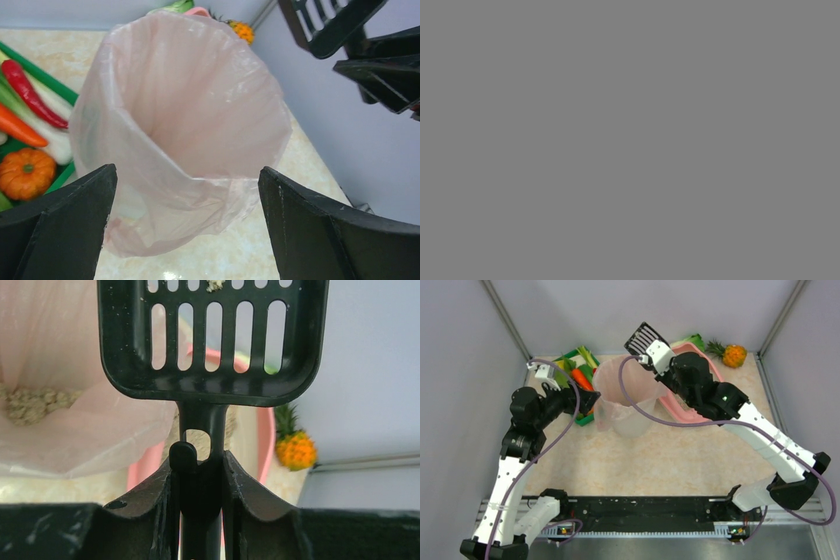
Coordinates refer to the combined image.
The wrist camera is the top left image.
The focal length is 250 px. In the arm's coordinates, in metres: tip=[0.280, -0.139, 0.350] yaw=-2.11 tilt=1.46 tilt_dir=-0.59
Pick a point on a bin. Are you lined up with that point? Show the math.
Bin: pixel (184, 116)
Where the gripper would land if lowered vertically: (117, 237)
Offset right in the image ≈ 0.076 m
Offset up in the image ≈ 0.191 m
Image right, in the arm's axes = (cos(yaw), sin(yaw)) = (cos(-2.11), sin(-2.11)) = (-0.513, -0.858)
Image up, in the arm's axes = (-sin(yaw), cos(yaw)) = (0.858, -0.513)
Move = offset right × image right + offset up × image up = 0.076 × (-0.513, -0.858) + 0.191 × (0.858, -0.513) = (0.125, -0.163) m
New position = tip + move = (0.280, -0.139) + (0.125, -0.163) = (0.405, -0.302) m
Distance to move = √(0.125² + (-0.163)²) = 0.205 m
Lined up (within 0.02 m)? 0.205 ≥ 0.02, so no
